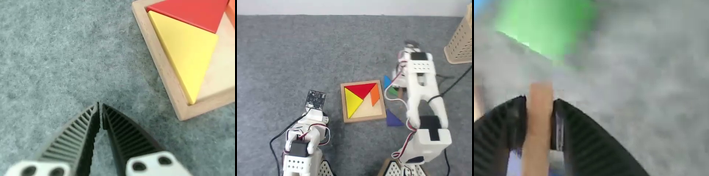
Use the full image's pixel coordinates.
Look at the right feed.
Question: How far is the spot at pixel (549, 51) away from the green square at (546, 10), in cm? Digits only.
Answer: 2.1

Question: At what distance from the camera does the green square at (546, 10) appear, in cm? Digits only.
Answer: 15.0

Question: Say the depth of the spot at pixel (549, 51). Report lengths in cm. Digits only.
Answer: 16.1

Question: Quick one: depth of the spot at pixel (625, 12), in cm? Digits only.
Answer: 15.7

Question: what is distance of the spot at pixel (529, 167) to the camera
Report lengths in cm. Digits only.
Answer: 11.7

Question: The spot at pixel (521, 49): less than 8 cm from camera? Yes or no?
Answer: no

